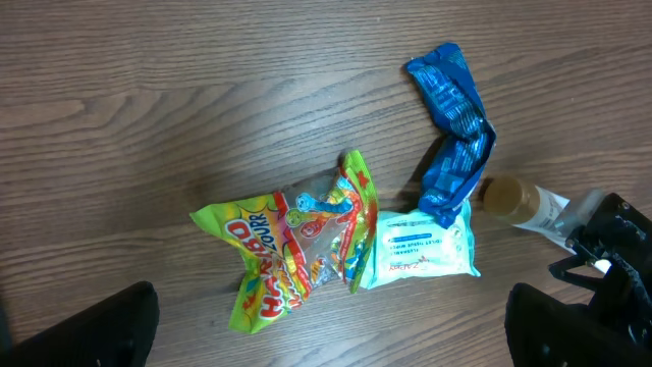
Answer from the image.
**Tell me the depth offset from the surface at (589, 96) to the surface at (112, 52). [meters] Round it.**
Approx. -0.10 m.

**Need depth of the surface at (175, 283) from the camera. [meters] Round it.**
Approx. 0.32 m.

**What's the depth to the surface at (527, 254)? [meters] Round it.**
Approx. 0.40 m.

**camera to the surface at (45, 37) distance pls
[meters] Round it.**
Approx. 0.28 m.

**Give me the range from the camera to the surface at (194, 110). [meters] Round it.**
Approx. 0.31 m.

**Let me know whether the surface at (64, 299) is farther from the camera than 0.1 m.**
Yes.

